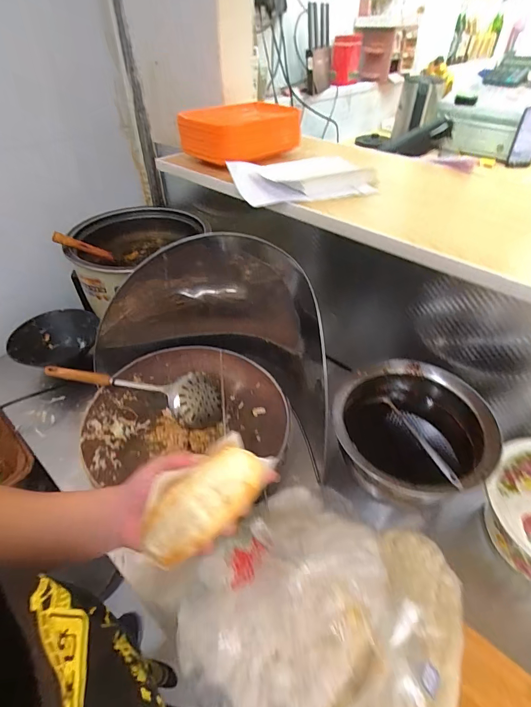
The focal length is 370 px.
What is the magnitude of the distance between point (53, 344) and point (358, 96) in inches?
47.98

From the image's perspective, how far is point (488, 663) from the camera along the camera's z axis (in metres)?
0.467

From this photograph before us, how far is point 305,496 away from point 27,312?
713 millimetres

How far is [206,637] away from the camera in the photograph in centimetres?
47.5

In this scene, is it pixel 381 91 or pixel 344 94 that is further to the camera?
pixel 381 91

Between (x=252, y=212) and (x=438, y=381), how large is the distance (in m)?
0.558

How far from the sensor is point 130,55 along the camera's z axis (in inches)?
27.90

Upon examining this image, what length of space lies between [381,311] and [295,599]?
2.144ft

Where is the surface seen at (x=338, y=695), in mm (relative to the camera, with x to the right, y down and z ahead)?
(82, 383, 416)

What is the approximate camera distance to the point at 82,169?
787 mm

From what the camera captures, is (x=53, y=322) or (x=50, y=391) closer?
(x=50, y=391)

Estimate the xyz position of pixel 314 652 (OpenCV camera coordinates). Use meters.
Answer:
(0.059, 0.359, 0.446)

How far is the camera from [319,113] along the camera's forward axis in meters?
1.151

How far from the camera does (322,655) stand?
442mm

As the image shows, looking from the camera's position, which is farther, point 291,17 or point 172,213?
point 291,17

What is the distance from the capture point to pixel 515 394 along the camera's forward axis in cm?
69.2

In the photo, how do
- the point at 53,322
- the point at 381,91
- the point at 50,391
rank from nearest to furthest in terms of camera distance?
the point at 50,391, the point at 53,322, the point at 381,91

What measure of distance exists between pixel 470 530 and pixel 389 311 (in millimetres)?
473

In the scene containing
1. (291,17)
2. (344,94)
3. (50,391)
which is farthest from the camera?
(344,94)

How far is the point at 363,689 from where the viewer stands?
412 mm

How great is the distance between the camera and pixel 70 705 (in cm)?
23.3

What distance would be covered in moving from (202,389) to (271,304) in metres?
0.270

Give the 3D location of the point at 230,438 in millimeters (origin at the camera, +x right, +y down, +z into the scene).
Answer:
(-32, 79, 344)
